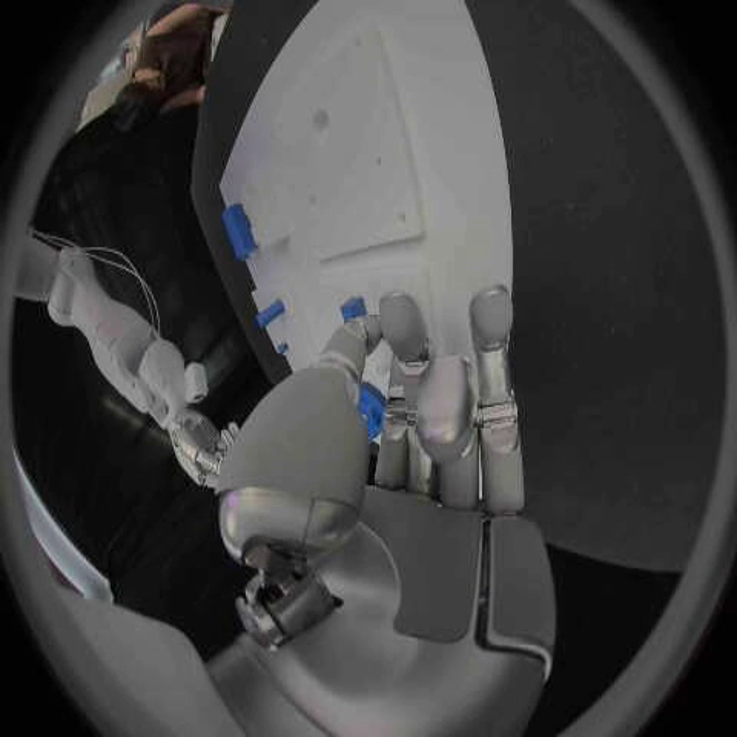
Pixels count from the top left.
Query: Tell me how far into the scene the point at [218, 393] sits, measured from the camera.
Result: Around 106.2 cm
Query: What is the depth value of the point at [211, 403]?
Result: Around 102.2 cm
Query: ok so the point at [458, 188] and the point at [306, 343], which one is further away from the camera in this shot
Result: The point at [306, 343]
Query: Relative to the camera, is the board near [363, 171] nearer than the point at [524, 172]? True or false?
Result: False
Query: Who's farther from the camera here, the point at [536, 234] or the point at [295, 243]?
Result: The point at [295, 243]
Query: How far is the board near [363, 171] located from the point at [306, 343]?
Result: Around 19.6 cm
Query: Say how far the point at [524, 172] is from the point at [211, 403].
Result: Around 142.6 cm
